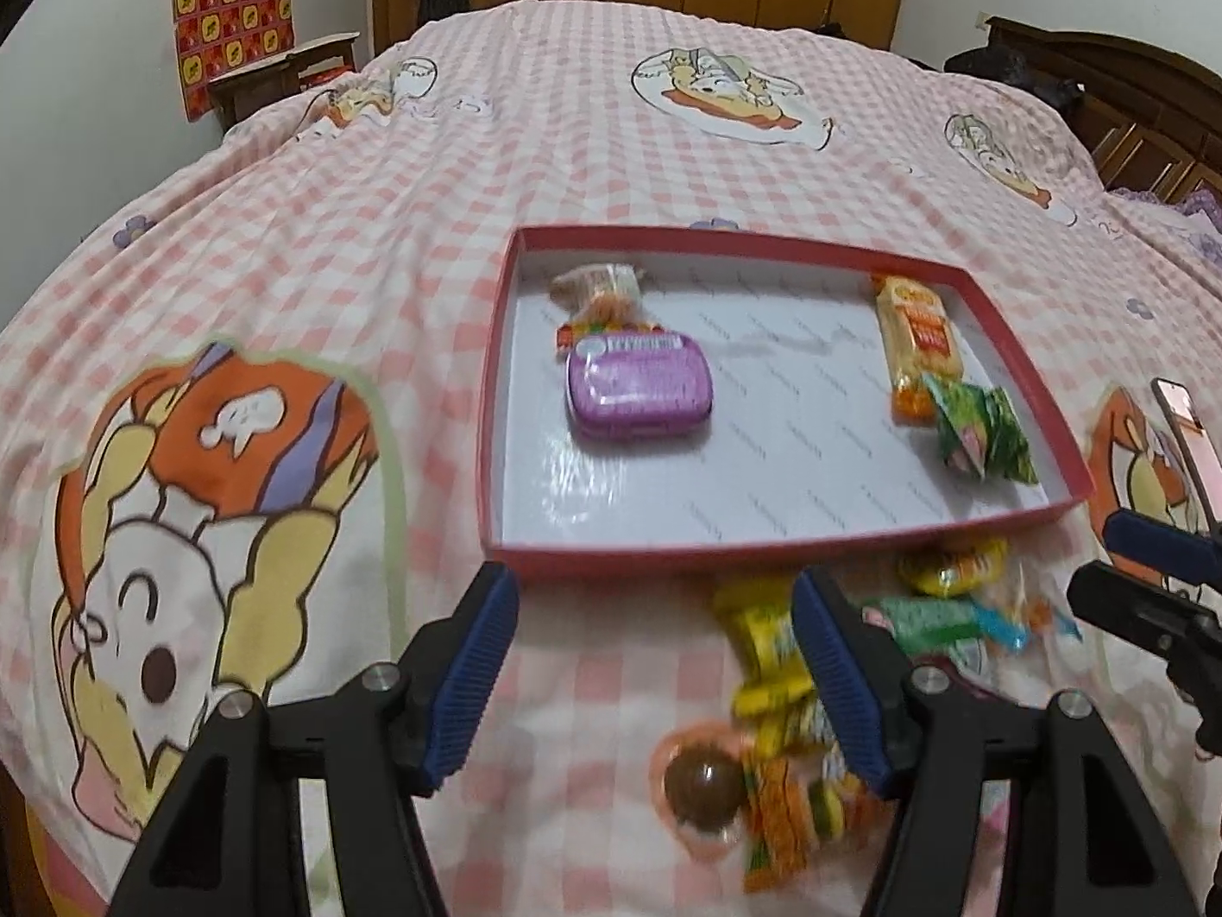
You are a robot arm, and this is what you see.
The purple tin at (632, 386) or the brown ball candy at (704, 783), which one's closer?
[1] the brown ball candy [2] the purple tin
[1] the brown ball candy
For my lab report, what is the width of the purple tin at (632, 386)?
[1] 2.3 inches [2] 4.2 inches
[1] 2.3 inches
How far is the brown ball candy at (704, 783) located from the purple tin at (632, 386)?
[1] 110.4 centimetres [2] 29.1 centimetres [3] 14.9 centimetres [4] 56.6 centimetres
[3] 14.9 centimetres
